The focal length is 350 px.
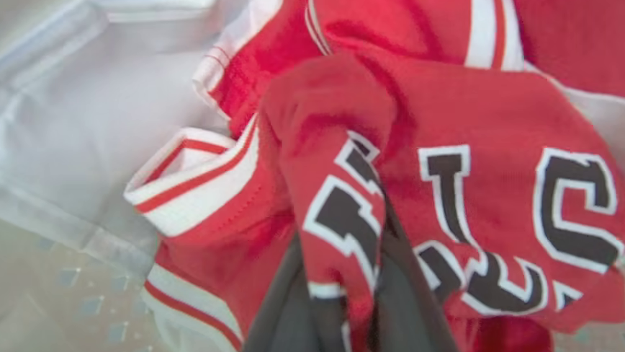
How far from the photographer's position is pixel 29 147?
101 millimetres

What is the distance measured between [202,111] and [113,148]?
0.121 ft

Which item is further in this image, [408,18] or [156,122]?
[156,122]

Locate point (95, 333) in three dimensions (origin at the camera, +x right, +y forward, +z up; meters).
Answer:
(-0.071, 0.120, -0.052)

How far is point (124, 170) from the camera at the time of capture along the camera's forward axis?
0.422ft

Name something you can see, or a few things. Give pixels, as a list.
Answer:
- jersey (498,133)

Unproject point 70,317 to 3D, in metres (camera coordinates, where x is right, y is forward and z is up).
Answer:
(-0.076, 0.115, -0.044)

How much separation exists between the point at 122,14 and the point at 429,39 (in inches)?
3.59

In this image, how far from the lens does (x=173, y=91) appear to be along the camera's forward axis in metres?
0.134

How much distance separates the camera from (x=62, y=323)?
0.369 ft

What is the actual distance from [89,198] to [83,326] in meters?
0.041

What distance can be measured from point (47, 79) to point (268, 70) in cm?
6.9

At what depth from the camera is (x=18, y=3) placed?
8.5 cm

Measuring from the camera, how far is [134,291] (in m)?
0.139

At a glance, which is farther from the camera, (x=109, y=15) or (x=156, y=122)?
(x=156, y=122)

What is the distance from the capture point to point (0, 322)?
0.097 meters

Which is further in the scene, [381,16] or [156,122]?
[156,122]

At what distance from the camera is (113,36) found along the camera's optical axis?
0.108 meters
